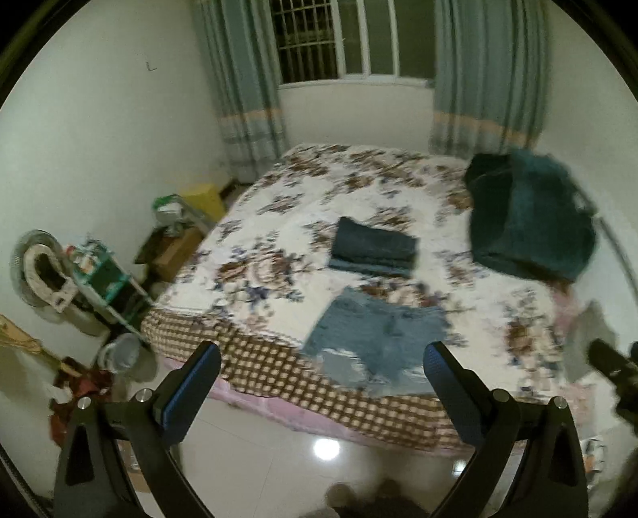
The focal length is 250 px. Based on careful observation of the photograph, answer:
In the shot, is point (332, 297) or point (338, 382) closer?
point (338, 382)

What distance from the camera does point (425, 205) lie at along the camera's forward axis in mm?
1191

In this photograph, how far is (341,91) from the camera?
5.716 feet

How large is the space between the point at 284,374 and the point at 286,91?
7.434 feet

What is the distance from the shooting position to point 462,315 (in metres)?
0.77

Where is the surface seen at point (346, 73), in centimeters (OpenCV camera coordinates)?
(24.6, -166.3, 173.6)

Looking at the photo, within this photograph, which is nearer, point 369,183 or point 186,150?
point 369,183

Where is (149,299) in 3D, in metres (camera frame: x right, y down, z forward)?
(-1.090, 0.249, 1.295)

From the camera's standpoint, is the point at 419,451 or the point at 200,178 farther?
the point at 200,178

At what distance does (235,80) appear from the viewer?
1.76 metres

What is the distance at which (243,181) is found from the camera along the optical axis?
262.7 cm

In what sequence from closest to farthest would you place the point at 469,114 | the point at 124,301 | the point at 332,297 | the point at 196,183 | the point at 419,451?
the point at 419,451 < the point at 332,297 < the point at 124,301 < the point at 469,114 < the point at 196,183

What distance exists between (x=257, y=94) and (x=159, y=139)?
0.95m

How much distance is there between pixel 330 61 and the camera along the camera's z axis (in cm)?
172.1

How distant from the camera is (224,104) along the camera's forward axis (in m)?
1.97

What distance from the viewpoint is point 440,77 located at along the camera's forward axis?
128.2 centimetres

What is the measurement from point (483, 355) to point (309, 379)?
0.59 metres

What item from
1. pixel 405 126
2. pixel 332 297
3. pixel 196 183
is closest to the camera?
pixel 332 297

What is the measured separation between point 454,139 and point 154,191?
2475mm

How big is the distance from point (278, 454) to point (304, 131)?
2.47 meters

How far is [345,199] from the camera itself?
51.36 inches

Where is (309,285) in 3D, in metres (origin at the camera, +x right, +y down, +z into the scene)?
(-0.035, 0.101, 0.937)

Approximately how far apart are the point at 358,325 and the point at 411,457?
73.6cm
